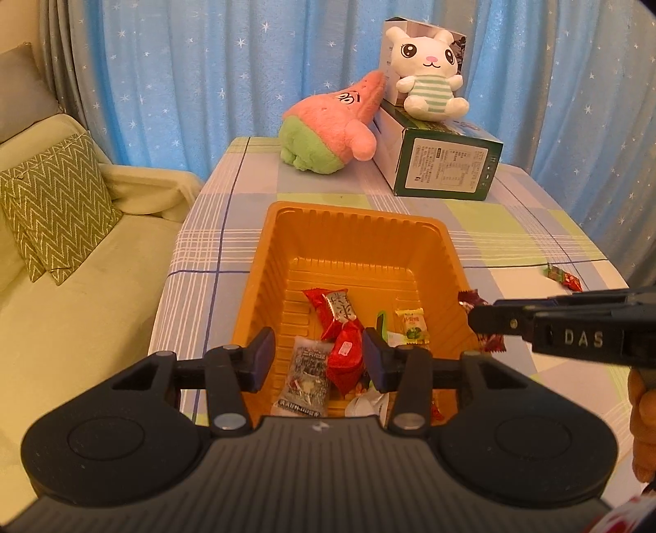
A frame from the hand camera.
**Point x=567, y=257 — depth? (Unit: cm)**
That's 44.0 centimeters.

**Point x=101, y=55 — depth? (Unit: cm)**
That's 72.6 centimeters.

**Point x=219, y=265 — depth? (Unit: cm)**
That's 36.8 centimeters.

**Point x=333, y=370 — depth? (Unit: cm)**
That's 24.5 centimeters.

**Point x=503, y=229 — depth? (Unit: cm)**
That's 48.1 centimeters.

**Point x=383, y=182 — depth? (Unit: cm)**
That's 55.2 centimeters.

